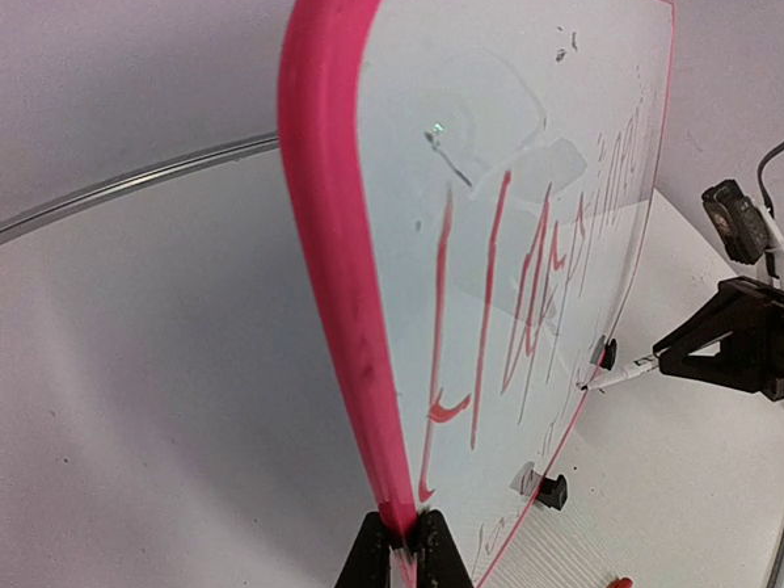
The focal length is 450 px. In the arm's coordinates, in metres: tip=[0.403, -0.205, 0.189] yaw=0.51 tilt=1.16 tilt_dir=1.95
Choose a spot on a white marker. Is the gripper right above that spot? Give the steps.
White marker: pixel (643, 365)
Where the gripper would land: (409, 525)
Offset right in the picture ≈ 0.192 m
Offset up in the picture ≈ 0.120 m
Picture right, in the arm's axes = (cos(yaw), sin(yaw)) = (cos(0.51), sin(0.51)) = (0.873, 0.488)
Picture up, in the arm's axes = (-sin(yaw), cos(yaw)) = (-0.488, 0.873)
Move = offset right · picture right + offset up · picture up = 0.192 · (0.873, 0.488) + 0.120 · (-0.488, 0.873) = (0.109, 0.198) m
Goal = tip + move = (0.403, -0.205) + (0.109, 0.198) = (0.512, -0.007) m
Distance to move = √(0.109² + 0.198²) = 0.226 m
Lined up (within 0.02 m)? 0.226 ≥ 0.02, so no
